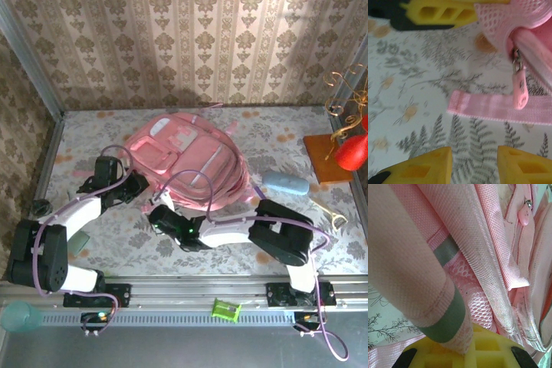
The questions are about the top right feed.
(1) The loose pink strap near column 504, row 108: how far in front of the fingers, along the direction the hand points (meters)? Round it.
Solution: Approx. 0.07 m.
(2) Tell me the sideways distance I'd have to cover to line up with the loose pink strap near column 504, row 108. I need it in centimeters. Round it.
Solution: 3 cm right.
